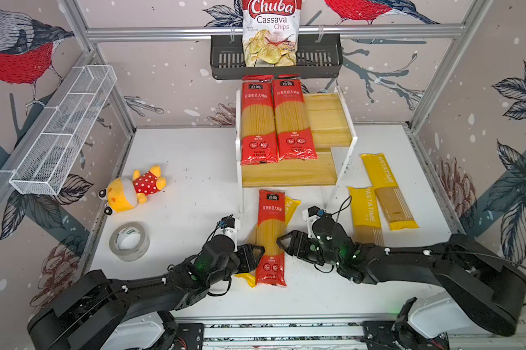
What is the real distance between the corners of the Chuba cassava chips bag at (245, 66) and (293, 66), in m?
0.147
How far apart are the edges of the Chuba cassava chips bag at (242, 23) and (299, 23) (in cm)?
16.7
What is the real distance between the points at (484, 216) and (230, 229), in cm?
76.2
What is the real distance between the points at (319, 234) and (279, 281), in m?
0.232
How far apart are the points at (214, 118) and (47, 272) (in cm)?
75.4
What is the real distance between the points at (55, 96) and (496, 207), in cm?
127.2
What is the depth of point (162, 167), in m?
1.071
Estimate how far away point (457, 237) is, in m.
0.498
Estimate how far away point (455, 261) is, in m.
0.497
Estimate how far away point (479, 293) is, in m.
0.437
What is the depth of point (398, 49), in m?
1.033
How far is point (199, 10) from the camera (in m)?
0.920
